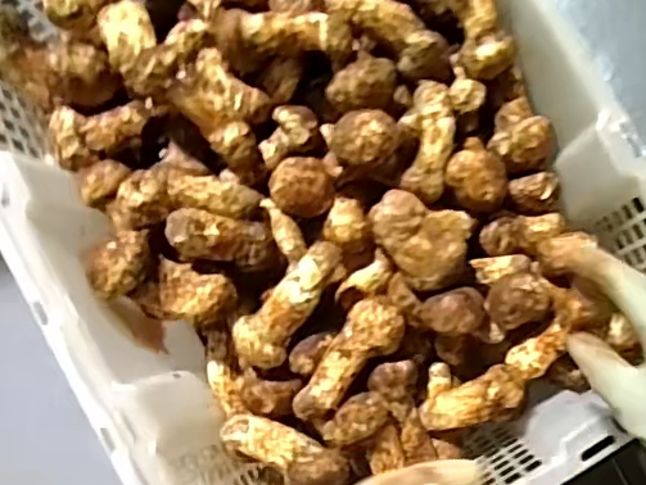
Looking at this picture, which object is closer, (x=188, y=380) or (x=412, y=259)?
(x=412, y=259)

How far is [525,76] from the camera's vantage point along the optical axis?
51.4 cm

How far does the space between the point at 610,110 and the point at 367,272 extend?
201mm

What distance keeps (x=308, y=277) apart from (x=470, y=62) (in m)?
0.184

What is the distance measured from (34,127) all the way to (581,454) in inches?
17.25

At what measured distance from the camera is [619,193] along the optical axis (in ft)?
1.489

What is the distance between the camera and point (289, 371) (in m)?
0.498

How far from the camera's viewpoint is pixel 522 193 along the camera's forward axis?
0.508 metres

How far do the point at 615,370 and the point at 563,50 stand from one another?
0.215 m

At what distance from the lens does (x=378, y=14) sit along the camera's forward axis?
19.39 inches

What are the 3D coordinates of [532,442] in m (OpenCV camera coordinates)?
(0.141, 0.136, 0.464)

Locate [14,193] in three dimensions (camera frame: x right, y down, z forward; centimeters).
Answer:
(-18.3, -2.8, 47.0)

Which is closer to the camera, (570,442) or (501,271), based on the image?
(570,442)

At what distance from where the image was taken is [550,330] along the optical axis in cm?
47.5

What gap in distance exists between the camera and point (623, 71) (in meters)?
0.494

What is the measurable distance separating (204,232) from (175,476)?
15.2 cm

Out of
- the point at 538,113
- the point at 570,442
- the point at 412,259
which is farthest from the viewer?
the point at 538,113

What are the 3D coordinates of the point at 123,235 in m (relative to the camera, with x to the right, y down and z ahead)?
(-0.123, -0.003, 0.477)

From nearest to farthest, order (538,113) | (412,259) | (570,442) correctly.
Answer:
(570,442) < (412,259) < (538,113)

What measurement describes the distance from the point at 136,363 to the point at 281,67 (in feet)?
0.743

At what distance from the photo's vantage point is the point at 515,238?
1.637 ft

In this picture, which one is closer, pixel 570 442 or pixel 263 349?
pixel 570 442

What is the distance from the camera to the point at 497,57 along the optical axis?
48.6 centimetres
